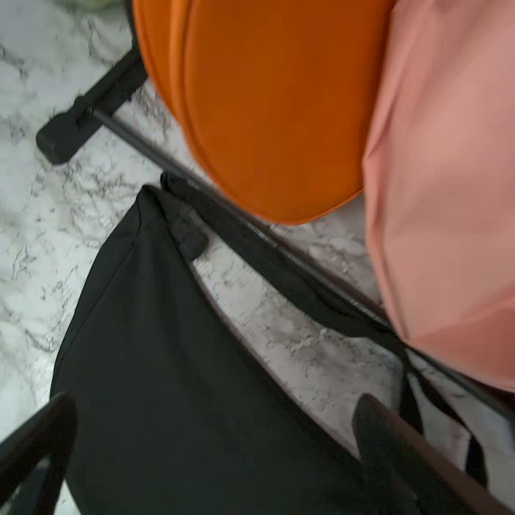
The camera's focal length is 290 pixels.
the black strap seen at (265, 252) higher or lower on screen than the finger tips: higher
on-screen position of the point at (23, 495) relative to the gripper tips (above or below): below
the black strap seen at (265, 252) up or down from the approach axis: down
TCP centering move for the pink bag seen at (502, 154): 123 mm right; 67 mm up
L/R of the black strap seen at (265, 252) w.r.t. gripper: right
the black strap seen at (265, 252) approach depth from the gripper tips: 183 mm
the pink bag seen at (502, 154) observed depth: 124 mm
